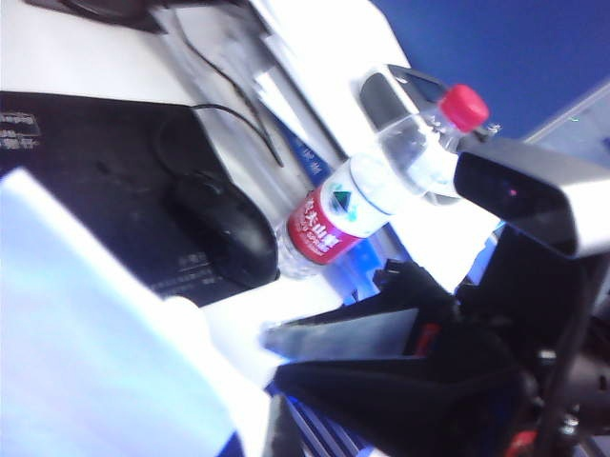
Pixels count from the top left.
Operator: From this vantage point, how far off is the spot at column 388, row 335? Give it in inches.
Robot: around 7.6 inches
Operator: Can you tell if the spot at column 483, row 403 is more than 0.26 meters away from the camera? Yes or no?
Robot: no
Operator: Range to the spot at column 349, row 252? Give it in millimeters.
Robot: around 449 millimeters
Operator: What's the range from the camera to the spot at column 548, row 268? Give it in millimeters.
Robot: around 167 millimeters
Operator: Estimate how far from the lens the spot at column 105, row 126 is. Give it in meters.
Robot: around 0.372 meters
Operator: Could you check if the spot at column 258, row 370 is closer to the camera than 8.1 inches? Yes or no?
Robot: no
